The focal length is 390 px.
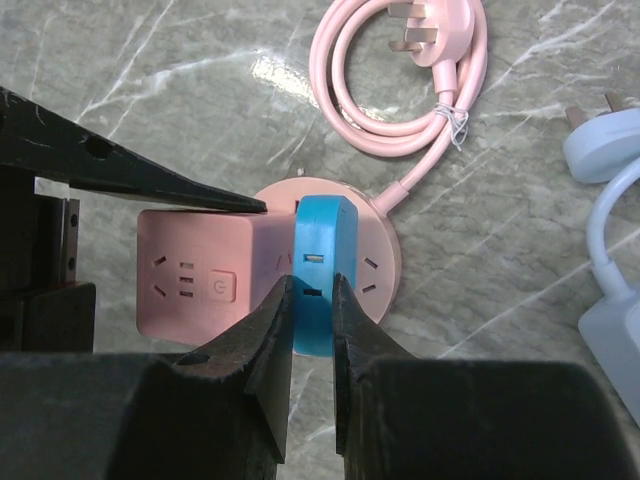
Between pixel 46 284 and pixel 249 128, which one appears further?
pixel 249 128

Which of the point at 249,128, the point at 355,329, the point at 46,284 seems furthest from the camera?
the point at 249,128

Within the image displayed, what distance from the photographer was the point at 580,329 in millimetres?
188

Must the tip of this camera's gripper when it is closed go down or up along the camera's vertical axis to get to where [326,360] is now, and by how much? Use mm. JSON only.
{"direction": "down", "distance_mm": 59}

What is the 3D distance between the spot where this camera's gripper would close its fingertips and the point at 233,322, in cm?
4.1

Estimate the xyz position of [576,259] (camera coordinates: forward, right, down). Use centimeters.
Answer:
(20.6, 13.2, 1.2)

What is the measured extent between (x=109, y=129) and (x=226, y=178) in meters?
0.103

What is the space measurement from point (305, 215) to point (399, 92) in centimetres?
11.9

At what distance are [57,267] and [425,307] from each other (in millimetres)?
188

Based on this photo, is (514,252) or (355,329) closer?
(355,329)

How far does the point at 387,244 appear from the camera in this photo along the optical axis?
0.209 metres

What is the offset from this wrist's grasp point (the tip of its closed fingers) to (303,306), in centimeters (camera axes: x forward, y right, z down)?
(-0.2, -0.4, 0.7)

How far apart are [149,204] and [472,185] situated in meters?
0.214

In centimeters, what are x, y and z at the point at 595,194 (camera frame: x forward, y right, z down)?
(20.2, 13.9, -2.2)

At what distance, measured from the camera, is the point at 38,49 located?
297 millimetres

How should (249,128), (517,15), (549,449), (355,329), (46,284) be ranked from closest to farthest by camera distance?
(549,449) < (355,329) < (46,284) < (517,15) < (249,128)

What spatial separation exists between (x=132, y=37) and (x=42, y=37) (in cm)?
8.3

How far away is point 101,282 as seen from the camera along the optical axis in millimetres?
296

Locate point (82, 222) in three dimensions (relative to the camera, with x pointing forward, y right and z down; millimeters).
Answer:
(297, -187, -12)

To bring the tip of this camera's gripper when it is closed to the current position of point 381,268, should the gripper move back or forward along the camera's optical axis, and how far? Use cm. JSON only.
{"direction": "forward", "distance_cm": 6.2}

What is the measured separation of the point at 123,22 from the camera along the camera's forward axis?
27.4cm

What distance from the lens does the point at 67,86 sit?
29.2 centimetres

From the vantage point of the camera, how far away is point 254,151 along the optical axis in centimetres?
25.3

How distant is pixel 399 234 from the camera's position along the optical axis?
0.231 m

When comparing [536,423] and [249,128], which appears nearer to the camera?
[536,423]

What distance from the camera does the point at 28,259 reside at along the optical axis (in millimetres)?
140

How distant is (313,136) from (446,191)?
3.39 inches
